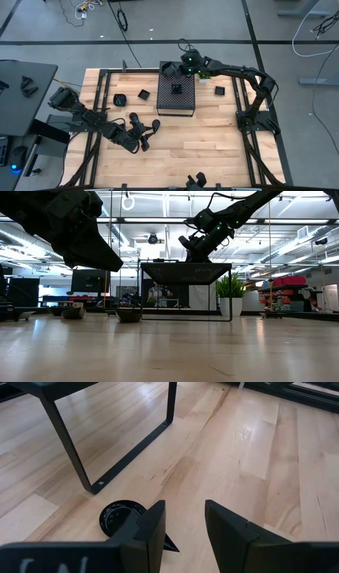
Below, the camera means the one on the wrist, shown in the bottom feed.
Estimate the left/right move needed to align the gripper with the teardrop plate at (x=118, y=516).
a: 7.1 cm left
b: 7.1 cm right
a
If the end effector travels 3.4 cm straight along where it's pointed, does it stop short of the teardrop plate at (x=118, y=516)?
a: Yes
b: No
a
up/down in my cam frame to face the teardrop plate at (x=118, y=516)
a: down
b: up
a
